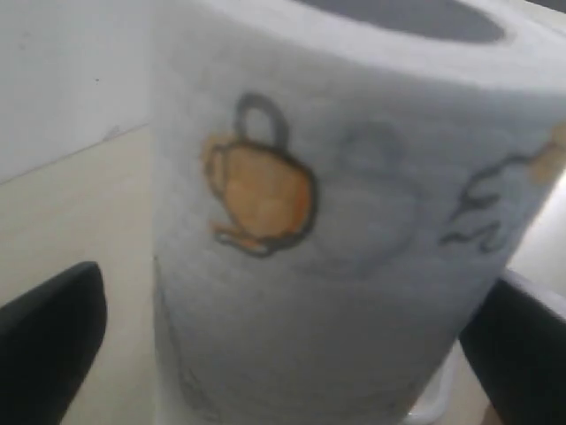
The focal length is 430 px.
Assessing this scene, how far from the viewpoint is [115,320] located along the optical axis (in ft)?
0.938

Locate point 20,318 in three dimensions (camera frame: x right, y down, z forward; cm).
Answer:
(-5.0, 2.4, 8.5)

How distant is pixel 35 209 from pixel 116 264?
8.7 cm

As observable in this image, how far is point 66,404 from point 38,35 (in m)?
0.313

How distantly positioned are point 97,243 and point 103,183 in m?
0.074

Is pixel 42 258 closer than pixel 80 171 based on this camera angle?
Yes

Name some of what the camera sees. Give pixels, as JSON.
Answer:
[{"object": "roll", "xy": [354, 222]}]

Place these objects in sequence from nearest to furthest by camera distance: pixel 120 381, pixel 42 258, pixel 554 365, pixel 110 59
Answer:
pixel 554 365 → pixel 120 381 → pixel 42 258 → pixel 110 59

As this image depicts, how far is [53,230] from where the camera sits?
1.098ft

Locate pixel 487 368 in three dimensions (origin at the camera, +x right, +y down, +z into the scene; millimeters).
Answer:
(50, 43, 107)

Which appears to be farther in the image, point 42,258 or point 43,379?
point 42,258

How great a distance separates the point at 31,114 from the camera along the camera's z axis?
0.357 m

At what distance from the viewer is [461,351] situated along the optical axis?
1.058ft

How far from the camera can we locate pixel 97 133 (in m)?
0.427

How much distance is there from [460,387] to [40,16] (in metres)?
0.399

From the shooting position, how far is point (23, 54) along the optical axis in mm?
328

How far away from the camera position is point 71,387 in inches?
4.08

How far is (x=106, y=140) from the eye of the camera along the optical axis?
441 millimetres
